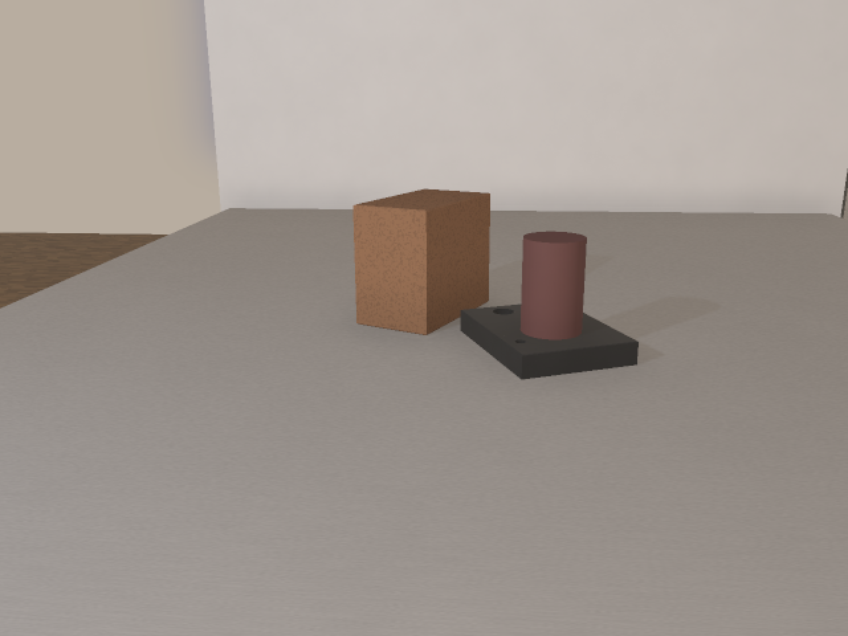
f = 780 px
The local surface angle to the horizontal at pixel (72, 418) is 0 deg.
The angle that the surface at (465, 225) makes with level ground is 90 deg.
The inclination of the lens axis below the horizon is 16 deg.
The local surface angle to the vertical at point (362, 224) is 0 deg.
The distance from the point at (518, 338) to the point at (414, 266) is 3 in.
